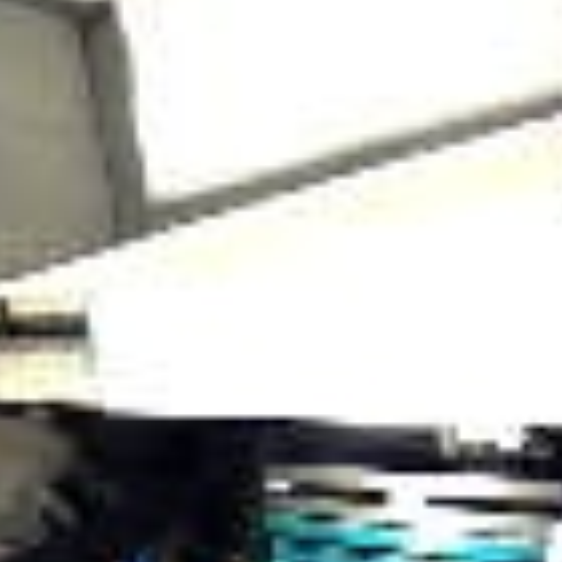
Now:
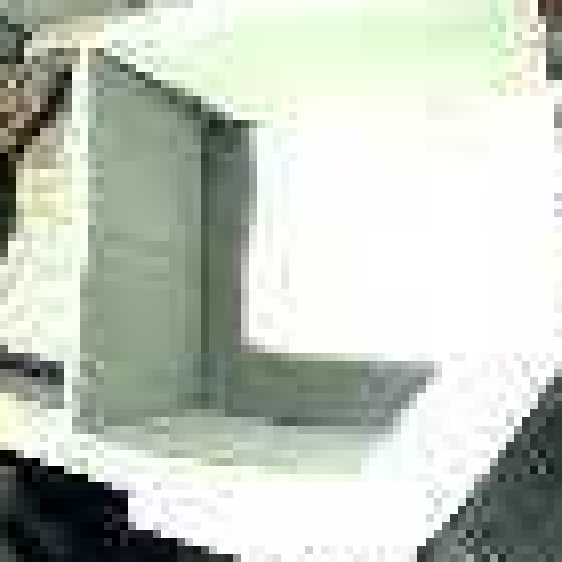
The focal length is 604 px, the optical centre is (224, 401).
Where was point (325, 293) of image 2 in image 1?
[210, 117]
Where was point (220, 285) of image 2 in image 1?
[119, 151]
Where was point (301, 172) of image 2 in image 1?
[166, 28]
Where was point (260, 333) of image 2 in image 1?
[166, 185]
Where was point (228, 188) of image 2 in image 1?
[111, 66]
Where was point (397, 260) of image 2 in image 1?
[266, 70]
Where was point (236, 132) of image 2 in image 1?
[106, 14]
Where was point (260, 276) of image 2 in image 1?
[148, 127]
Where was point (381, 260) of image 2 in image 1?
[252, 76]
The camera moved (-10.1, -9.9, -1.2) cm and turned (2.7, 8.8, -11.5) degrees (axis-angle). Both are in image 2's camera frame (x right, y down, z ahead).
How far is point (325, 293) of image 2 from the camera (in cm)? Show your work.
Match in image 1: (210, 117)
Lens distortion: too large to triangulate
Estimated depth ≈ 40.4 cm
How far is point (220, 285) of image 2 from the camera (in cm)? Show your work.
Match in image 1: (119, 151)
Lens distortion: too large to triangulate
Estimated depth ≈ 43.5 cm
